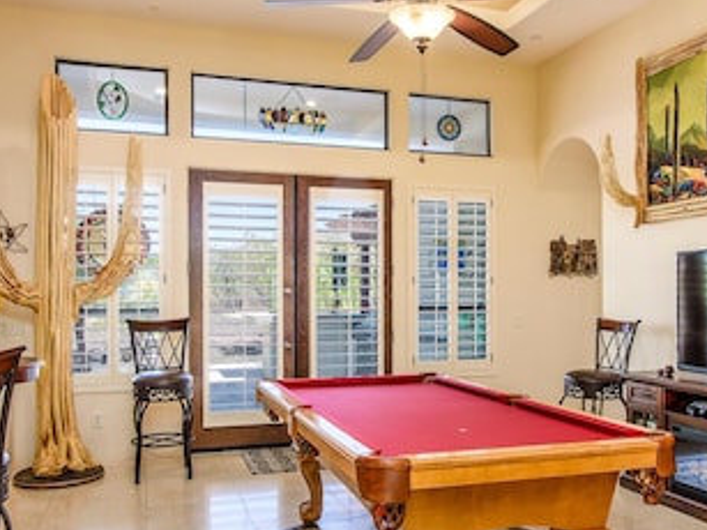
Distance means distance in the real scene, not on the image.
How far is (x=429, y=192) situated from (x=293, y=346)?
200cm

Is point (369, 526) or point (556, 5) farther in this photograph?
point (556, 5)

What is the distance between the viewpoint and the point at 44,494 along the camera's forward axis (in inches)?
230

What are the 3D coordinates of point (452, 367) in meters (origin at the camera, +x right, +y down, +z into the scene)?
(1.01, 1.02, 7.76)

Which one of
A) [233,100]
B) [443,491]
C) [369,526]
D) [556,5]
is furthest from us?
[233,100]

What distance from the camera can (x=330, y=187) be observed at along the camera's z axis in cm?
747

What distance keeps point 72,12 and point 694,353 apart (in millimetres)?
5710

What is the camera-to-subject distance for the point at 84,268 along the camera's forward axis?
690cm

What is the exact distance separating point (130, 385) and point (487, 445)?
4.56m

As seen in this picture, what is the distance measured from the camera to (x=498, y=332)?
7908mm

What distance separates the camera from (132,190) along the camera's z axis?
21.8ft

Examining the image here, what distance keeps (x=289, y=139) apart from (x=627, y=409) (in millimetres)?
3896

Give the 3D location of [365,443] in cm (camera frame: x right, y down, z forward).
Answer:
(6, 71, 315)

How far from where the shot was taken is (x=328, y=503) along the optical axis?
209 inches

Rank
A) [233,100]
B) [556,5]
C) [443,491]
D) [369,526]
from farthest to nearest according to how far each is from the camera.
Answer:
1. [233,100]
2. [556,5]
3. [369,526]
4. [443,491]

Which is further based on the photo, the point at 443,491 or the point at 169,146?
the point at 169,146

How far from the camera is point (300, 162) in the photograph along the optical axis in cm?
737

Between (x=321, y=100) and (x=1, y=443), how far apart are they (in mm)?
4857

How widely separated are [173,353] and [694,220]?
440 cm

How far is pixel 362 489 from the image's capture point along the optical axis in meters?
2.75

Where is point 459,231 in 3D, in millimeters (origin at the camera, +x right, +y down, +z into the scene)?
(1089, -342, 7823)

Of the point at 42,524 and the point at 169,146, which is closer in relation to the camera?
the point at 42,524

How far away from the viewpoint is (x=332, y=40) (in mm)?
7380
